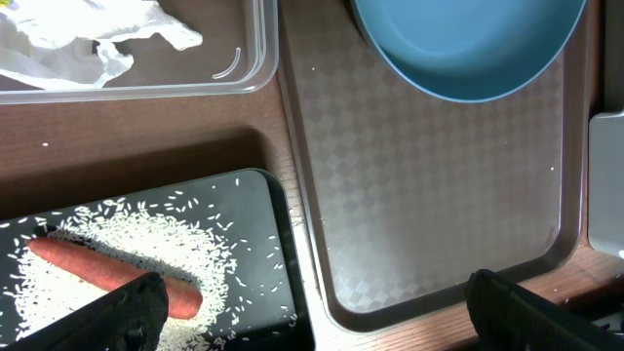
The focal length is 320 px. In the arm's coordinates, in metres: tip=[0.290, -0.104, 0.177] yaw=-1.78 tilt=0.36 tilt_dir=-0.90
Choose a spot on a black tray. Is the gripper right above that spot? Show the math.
Black tray: pixel (252, 193)
Spot straight below the gripper: (263, 177)
Gap right in the image ≈ -0.010 m
Gap up in the image ≈ -0.014 m
Image right, in the arm's axes = (cos(yaw), sin(yaw)) = (cos(-1.78), sin(-1.78)) = (-0.208, -0.978)
Image up, in the arm's axes = (-sin(yaw), cos(yaw)) = (0.978, -0.208)
Move = gap right × image right + gap up × image up = -0.010 × (-0.208, -0.978) + (-0.014) × (0.978, -0.208) = (-0.012, 0.013) m
Target = tip + move = (0.290, -0.104) + (-0.012, 0.013) = (0.278, -0.091) m
Length of the move = √((-0.012)² + 0.013²) = 0.018 m
Lined up (within 0.02 m)? 0.018 < 0.02, so yes
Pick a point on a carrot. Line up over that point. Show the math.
Carrot: pixel (107, 273)
Spot straight below the gripper: (263, 177)
Gap right in the image ≈ -0.122 m
Gap up in the image ≈ -0.071 m
Image right, in the arm's axes = (cos(yaw), sin(yaw)) = (cos(-1.78), sin(-1.78)) = (-0.208, -0.978)
Image up, in the arm's axes = (-sin(yaw), cos(yaw)) = (0.978, -0.208)
Move = gap right × image right + gap up × image up = -0.122 × (-0.208, -0.978) + (-0.071) × (0.978, -0.208) = (-0.044, 0.134) m
Target = tip + move = (0.290, -0.104) + (-0.044, 0.134) = (0.246, 0.030) m
Length of the move = √((-0.044)² + 0.134²) = 0.141 m
Already lined up (within 0.02 m)? 0.141 ≥ 0.02, so no
